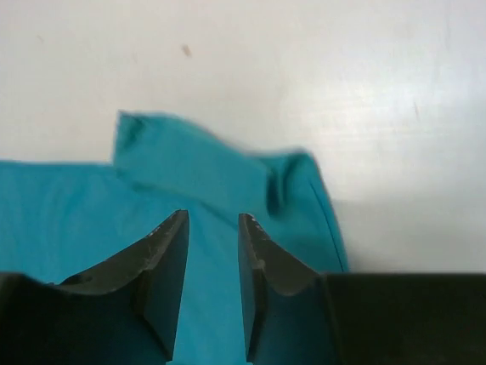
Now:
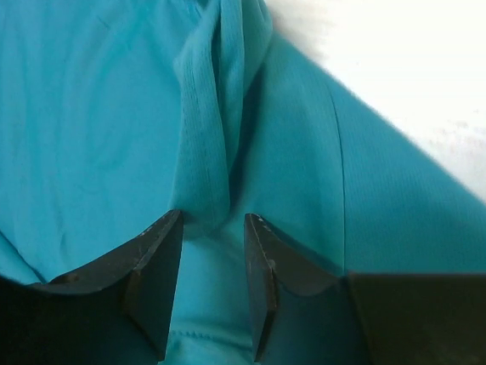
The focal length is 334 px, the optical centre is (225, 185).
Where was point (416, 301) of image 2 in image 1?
on the gripper
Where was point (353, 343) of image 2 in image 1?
on the gripper
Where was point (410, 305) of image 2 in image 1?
on the gripper
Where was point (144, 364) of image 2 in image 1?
on the gripper
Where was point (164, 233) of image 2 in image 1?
on the gripper
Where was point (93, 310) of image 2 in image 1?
on the gripper
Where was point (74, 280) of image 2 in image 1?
on the gripper
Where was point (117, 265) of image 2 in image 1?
on the gripper
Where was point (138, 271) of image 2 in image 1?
on the gripper
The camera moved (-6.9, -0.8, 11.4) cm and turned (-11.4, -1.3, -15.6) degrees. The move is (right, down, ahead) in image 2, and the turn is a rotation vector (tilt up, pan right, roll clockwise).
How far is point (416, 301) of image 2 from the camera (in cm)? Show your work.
In image 1: it moves with the camera, so can't triangulate
Depth ≈ 3.3 cm
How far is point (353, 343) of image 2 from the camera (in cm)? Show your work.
In image 1: it moves with the camera, so can't triangulate
Depth ≈ 3.0 cm
